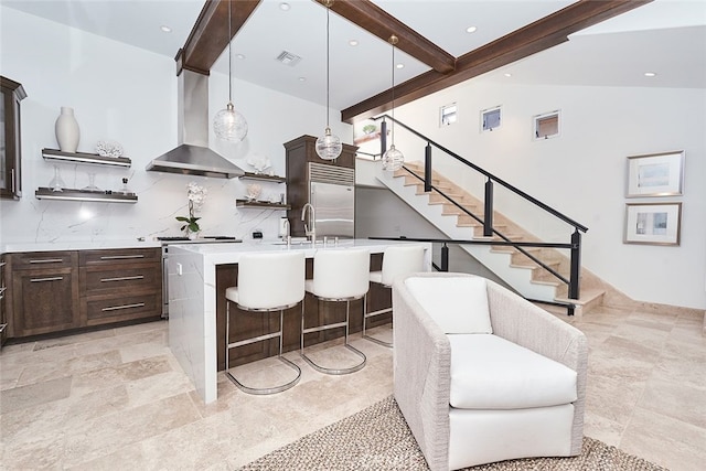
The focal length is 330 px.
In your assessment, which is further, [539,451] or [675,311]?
[675,311]

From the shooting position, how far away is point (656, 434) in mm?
1812

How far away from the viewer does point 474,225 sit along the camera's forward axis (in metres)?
5.23

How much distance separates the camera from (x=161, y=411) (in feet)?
6.57

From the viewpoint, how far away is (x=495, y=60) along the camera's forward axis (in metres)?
3.93

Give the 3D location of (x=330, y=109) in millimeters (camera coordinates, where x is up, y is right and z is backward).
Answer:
(2381, -428, -6199)

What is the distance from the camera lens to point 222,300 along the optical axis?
2.58 metres

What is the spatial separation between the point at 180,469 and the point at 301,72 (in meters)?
4.74

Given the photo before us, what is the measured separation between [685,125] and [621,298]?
2419 mm

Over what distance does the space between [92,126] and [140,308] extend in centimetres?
224

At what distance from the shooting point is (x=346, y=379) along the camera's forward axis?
244 cm

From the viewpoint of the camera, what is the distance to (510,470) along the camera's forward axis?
1530 millimetres

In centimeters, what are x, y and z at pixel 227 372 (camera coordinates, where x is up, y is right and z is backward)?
(-106, -97, -254)

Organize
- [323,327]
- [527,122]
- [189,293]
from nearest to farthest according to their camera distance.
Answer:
1. [189,293]
2. [323,327]
3. [527,122]

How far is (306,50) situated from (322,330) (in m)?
3.41

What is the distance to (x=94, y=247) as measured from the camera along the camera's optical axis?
3410 mm

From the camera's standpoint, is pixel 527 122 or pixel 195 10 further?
pixel 527 122

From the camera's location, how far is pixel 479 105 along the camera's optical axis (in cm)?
668

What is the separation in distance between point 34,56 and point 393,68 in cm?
420

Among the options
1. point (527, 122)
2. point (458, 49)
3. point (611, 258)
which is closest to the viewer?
point (458, 49)

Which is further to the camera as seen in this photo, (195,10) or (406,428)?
(195,10)

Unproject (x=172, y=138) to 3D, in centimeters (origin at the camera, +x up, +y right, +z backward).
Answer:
(132, -246, -446)

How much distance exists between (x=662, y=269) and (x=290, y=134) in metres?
5.83
